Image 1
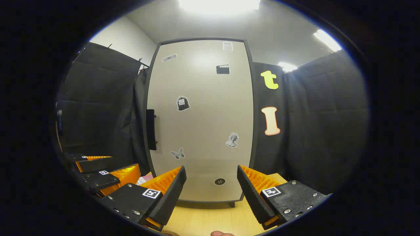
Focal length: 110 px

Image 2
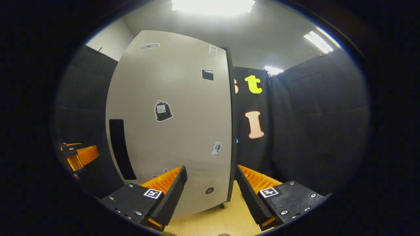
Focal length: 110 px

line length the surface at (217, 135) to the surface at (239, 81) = 110.6 cm
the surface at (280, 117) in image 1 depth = 81.6 cm
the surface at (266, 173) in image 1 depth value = 77.4 cm
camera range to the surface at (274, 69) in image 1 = 85.2 cm
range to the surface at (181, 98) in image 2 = 23.7 cm
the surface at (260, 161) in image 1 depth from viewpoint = 89.1 cm
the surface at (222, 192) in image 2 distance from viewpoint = 32.1 cm
